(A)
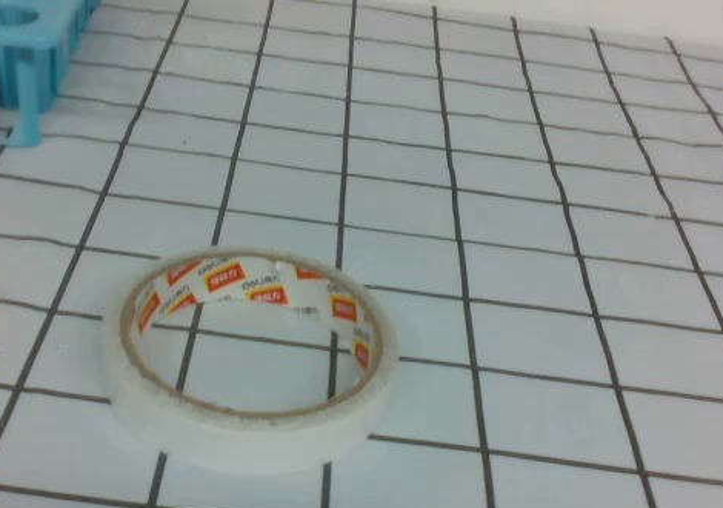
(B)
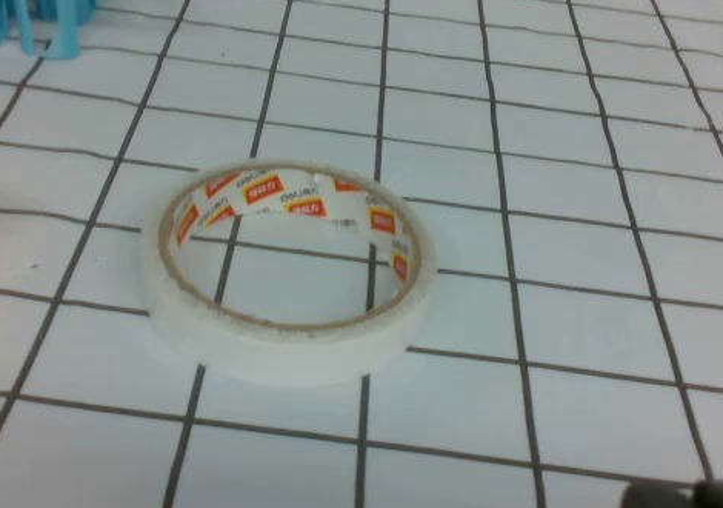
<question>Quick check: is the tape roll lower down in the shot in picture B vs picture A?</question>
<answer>no</answer>
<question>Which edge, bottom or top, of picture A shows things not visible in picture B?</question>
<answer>top</answer>
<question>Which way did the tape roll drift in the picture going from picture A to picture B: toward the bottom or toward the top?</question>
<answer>toward the top</answer>
